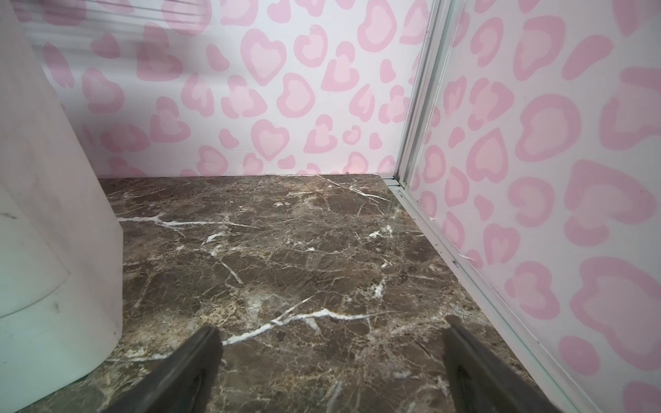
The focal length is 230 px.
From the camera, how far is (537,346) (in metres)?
0.260

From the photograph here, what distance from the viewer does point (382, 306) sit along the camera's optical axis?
0.241 metres

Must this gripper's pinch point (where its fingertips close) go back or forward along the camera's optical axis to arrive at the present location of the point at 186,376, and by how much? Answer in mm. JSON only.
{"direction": "back", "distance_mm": 21}

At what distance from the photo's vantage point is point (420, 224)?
1.191 ft

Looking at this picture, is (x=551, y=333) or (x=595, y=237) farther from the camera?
(x=551, y=333)

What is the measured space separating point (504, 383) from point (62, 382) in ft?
0.887

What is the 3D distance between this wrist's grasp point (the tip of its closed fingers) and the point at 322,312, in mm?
143

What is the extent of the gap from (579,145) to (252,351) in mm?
371

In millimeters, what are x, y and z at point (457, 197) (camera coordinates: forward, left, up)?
(401, -224, 16)

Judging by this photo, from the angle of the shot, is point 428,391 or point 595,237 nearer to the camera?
point 428,391

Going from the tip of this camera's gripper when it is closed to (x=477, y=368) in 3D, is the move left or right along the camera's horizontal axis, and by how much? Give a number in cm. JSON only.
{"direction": "right", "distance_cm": 4.7}

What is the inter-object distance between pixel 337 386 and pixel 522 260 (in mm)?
278

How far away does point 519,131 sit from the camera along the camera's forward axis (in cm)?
29.8

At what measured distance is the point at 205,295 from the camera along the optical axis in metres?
0.234

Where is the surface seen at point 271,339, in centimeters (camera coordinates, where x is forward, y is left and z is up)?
(20.5, 5.0, -10.9)

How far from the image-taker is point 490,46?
0.332 m

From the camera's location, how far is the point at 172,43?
36.0 centimetres

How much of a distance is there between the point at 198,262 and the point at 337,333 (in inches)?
6.88

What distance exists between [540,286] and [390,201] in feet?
0.717

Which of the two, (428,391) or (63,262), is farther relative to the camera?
(428,391)

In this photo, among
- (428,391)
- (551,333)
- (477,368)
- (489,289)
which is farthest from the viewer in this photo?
(489,289)

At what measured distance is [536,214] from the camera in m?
0.281

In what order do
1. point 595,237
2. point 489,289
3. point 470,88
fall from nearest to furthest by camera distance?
1. point 595,237
2. point 489,289
3. point 470,88

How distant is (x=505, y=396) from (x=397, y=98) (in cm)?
48.2

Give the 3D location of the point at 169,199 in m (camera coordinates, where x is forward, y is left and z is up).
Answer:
(0.362, 0.249, 0.012)

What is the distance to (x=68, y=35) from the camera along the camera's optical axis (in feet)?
1.098

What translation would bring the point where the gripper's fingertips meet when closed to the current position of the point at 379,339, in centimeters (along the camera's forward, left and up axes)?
(11.8, -4.7, -6.3)
